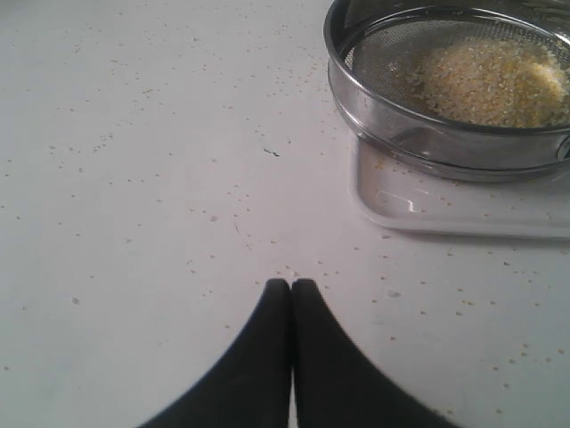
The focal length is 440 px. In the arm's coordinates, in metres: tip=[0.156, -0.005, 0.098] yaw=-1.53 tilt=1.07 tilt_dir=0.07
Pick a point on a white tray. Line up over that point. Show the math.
White tray: pixel (401, 198)
Going straight down, the gripper lands at: (298, 421)
Offset right in the image: about 0.068 m
Offset up in the image: about 0.128 m
Image right, in the arm's axes = (cos(yaw), sin(yaw)) = (cos(-1.53), sin(-1.53)) = (0.041, -0.999)
Image up, in the arm's axes = (-sin(yaw), cos(yaw)) = (0.999, 0.041)
Move = offset right * image right + offset up * image up = 0.068 * (0.041, -0.999) + 0.128 * (0.999, 0.041) = (0.131, -0.063) m
New position = tip + move = (0.156, -0.005) + (0.131, -0.063) = (0.287, -0.068) m
Distance to move = sqrt(0.131^2 + (-0.063)^2) = 0.145 m
Lined up before the move (within 0.02 m)? 0.145 >= 0.02, so no
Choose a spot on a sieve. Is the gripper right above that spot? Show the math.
Sieve: pixel (377, 39)
Going straight down, the gripper lands at: (298, 421)
Offset right in the image: about 0.073 m
Offset up in the image: about 0.288 m
Image right, in the arm's axes = (cos(yaw), sin(yaw)) = (cos(-1.53), sin(-1.53)) = (0.041, -0.999)
Image up, in the arm's axes = (-sin(yaw), cos(yaw)) = (0.999, 0.041)
Move = offset right * image right + offset up * image up = 0.073 * (0.041, -0.999) + 0.288 * (0.999, 0.041) = (0.291, -0.061) m
New position = tip + move = (0.156, -0.005) + (0.291, -0.061) = (0.447, -0.066) m
Distance to move = sqrt(0.291^2 + (-0.061)^2) = 0.297 m
Lined up (within 0.02 m)? 0.297 >= 0.02, so no
